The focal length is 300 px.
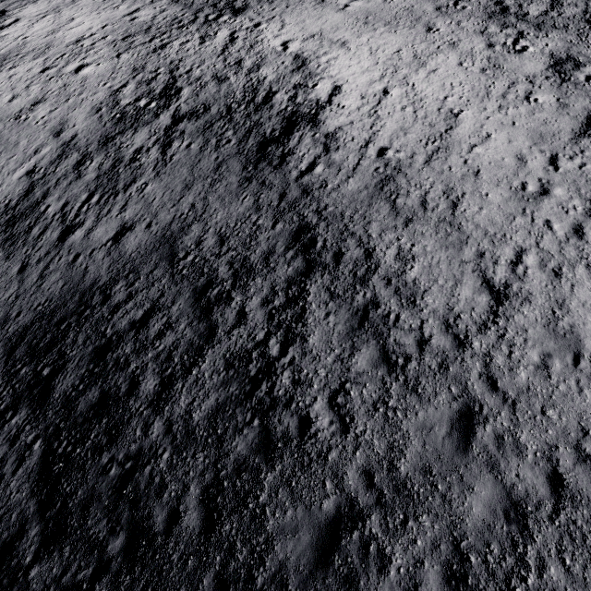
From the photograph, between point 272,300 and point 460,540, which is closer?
point 460,540

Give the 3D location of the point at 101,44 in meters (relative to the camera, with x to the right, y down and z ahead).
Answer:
(-15.77, -20.34, 23.97)

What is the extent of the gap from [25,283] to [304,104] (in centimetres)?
1626

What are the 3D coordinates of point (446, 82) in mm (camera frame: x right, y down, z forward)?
(8422, -11874, 16484)

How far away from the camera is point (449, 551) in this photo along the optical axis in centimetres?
639

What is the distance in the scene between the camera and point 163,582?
710 centimetres

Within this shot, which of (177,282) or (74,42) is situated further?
(74,42)

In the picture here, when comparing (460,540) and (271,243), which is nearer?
(460,540)

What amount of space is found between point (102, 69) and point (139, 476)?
88.4 feet

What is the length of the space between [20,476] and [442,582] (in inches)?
472

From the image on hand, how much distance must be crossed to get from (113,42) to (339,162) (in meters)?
24.7

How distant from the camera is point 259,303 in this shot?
34.0ft

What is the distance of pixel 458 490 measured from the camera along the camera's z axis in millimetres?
6891

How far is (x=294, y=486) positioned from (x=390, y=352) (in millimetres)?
4439

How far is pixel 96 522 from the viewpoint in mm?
8070

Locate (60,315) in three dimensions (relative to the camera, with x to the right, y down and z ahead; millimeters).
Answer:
(-9388, 793, 11805)

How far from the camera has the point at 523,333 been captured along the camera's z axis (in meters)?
8.52

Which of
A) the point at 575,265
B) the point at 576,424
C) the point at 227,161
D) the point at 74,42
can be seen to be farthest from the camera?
the point at 74,42

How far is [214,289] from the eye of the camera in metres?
11.0

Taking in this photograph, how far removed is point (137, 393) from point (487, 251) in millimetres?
12629

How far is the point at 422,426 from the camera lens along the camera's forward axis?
7.68m

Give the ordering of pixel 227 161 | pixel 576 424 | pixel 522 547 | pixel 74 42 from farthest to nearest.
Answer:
pixel 74 42 > pixel 227 161 > pixel 576 424 > pixel 522 547

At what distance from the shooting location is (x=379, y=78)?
681 inches
